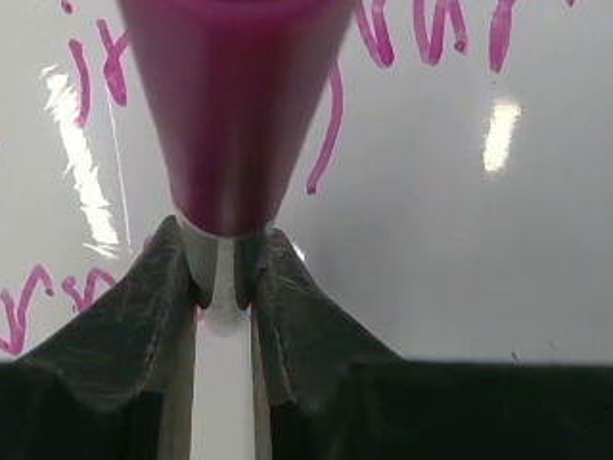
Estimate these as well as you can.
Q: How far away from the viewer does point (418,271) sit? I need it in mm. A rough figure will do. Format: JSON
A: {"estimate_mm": 185}
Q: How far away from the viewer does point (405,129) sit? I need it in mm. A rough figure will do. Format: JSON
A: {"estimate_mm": 179}
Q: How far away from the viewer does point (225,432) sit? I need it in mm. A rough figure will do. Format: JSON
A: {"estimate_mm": 207}
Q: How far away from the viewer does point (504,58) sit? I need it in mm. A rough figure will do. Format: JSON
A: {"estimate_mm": 170}
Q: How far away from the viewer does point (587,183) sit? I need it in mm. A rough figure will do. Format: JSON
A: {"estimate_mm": 173}
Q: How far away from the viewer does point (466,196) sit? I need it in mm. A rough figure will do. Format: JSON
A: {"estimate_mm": 180}
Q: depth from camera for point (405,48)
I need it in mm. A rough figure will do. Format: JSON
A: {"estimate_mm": 173}
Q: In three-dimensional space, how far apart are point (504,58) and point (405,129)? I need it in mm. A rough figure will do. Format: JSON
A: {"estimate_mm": 27}
